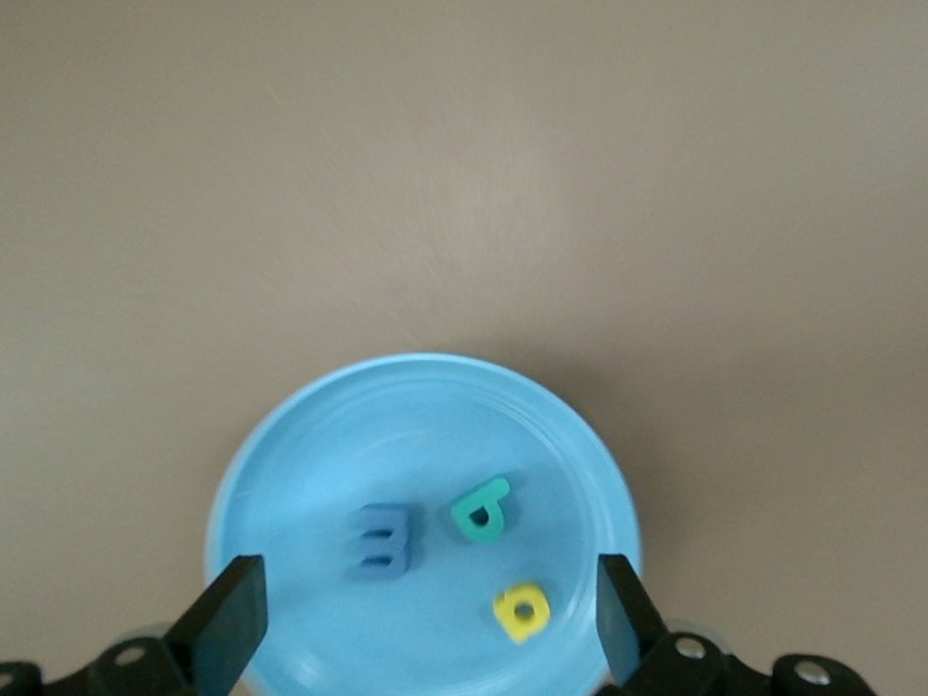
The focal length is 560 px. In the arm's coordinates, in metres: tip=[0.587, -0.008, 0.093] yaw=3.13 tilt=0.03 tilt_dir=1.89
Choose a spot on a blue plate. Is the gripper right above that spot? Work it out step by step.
Blue plate: at (411, 431)
Going straight down, the gripper lands at: (444, 461)
Offset right in the picture ≈ -0.015 m
Offset up in the picture ≈ 0.015 m
Picture right, in the arm's axes = (cos(yaw), sin(yaw)) = (cos(3.13), sin(3.13)) = (-1.000, 0.012)
Picture up, in the arm's axes = (-sin(yaw), cos(yaw)) = (-0.012, -1.000)
Move = offset right × picture right + offset up × picture up = -0.015 × (-1.000, 0.012) + 0.015 × (-0.012, -1.000) = (0.015, -0.015) m
Target = tip + move = (0.587, -0.008) + (0.015, -0.015) = (0.602, -0.023) m
Length of the move = √(0.015² + (-0.015)²) = 0.021 m
Lined up (within 0.02 m)? 0.021 ≥ 0.02, so no
